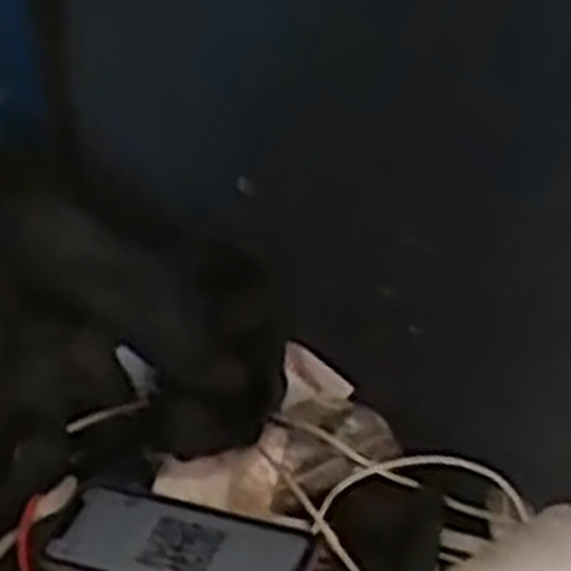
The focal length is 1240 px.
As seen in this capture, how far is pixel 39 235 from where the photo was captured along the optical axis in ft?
2.21

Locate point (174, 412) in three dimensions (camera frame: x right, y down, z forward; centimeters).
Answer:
(-6.7, 7.7, 74.8)

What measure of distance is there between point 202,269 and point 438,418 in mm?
184

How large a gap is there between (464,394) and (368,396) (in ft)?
0.21

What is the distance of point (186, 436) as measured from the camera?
0.75m

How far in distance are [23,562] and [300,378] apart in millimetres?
210

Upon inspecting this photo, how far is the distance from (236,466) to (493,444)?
178 millimetres

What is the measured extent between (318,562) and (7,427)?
210mm

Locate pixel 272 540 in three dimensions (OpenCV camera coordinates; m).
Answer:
(-0.008, 0.148, 0.713)

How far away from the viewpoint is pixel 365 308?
2.504 feet

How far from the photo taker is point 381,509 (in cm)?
72.3

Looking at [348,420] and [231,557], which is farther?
[348,420]

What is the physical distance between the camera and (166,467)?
74.8cm

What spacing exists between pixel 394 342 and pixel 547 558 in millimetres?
164

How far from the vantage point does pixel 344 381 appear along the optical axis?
31.06 inches

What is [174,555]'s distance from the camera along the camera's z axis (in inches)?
27.07

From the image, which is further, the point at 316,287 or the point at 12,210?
the point at 316,287

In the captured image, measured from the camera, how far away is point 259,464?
74.0cm

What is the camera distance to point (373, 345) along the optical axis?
0.78 meters

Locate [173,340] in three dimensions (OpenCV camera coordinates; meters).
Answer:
(-0.063, 0.031, 0.704)

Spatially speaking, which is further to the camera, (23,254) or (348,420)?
(348,420)
